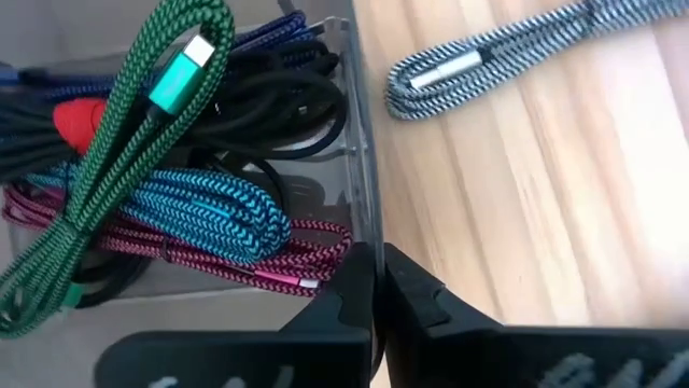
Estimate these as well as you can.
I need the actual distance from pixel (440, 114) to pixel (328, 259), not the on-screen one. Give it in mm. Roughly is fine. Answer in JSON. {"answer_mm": 84}
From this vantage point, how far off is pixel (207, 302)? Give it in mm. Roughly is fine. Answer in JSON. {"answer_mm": 175}
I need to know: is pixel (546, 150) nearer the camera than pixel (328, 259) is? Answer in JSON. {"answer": false}
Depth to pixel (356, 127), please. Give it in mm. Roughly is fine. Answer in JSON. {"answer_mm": 157}
